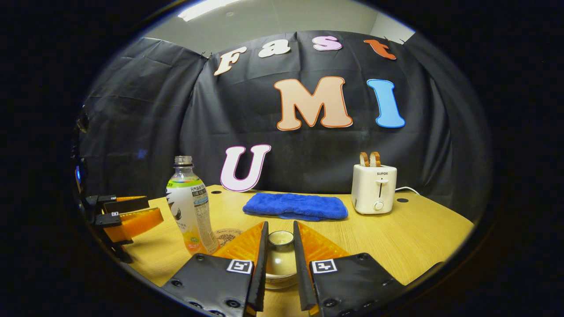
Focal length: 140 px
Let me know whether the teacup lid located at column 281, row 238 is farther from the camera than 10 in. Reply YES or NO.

NO

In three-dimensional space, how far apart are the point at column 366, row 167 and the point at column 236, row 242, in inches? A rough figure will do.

17 in

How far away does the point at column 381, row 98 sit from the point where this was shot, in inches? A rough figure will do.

21 in

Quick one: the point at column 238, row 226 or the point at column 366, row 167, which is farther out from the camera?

the point at column 366, row 167

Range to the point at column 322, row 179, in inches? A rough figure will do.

28 in

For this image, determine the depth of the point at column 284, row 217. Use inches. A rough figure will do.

16 in

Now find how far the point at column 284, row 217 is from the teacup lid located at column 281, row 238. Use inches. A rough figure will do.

12 in

